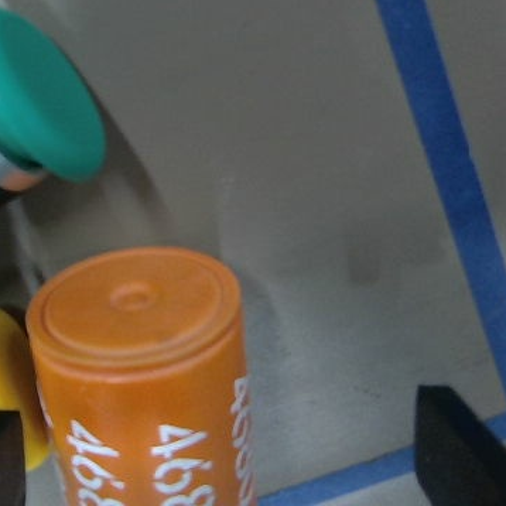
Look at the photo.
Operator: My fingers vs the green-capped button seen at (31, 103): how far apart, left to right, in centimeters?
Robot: Left: 3.6 centimeters.
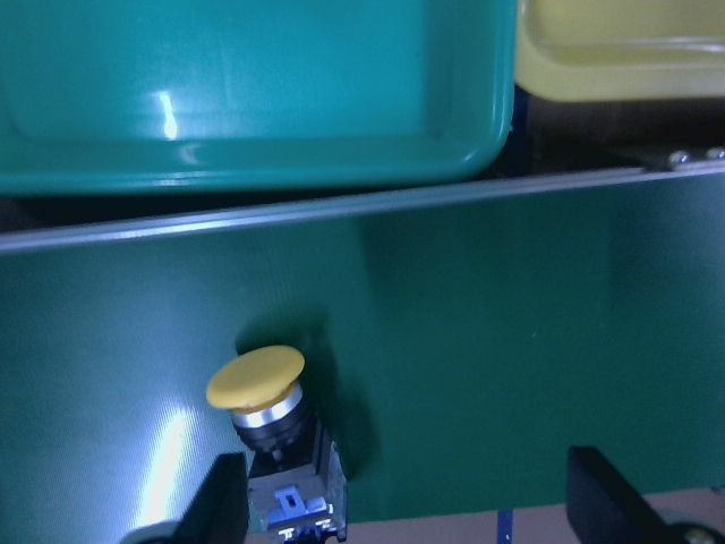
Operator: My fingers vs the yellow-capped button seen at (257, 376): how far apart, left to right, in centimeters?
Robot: Left: 5.1 centimeters.
